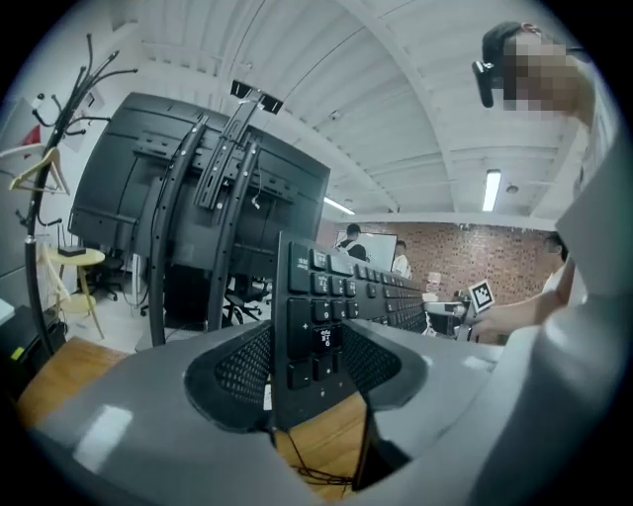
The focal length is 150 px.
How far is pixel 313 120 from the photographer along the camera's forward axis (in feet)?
5.359

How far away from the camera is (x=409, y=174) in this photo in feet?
7.411

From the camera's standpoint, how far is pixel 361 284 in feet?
0.428

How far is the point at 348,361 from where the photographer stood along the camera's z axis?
0.286 ft

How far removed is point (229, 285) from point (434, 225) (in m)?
4.241

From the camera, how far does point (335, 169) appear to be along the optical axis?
276.0 centimetres

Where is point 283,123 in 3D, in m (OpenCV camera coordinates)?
(-0.402, -1.768, 1.635)

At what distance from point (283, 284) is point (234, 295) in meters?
1.841

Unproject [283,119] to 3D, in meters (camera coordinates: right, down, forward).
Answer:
(-0.391, -1.770, 1.564)

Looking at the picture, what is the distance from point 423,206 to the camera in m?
3.091

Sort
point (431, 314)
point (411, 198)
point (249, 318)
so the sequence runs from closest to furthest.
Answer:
point (431, 314), point (249, 318), point (411, 198)

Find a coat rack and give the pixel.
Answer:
(38, 197)

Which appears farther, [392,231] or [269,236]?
[392,231]

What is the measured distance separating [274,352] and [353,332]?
0.049 meters

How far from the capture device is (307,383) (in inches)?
3.22

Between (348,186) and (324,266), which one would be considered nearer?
(324,266)

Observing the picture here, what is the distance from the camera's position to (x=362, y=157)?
7.316ft

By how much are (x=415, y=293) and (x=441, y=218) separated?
13.002ft
